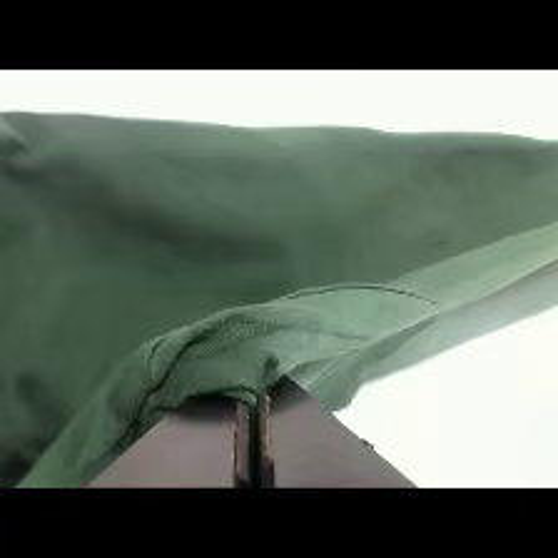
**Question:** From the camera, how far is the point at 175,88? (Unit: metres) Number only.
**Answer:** 0.272

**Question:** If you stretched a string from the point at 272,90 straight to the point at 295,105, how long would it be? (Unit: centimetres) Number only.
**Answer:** 1.7

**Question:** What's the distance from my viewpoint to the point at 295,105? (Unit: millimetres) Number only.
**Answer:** 323

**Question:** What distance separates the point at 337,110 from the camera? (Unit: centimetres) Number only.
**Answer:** 34.6

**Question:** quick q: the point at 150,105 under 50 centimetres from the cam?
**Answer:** Yes

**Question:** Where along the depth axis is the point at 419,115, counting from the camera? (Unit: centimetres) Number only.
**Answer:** 40.0

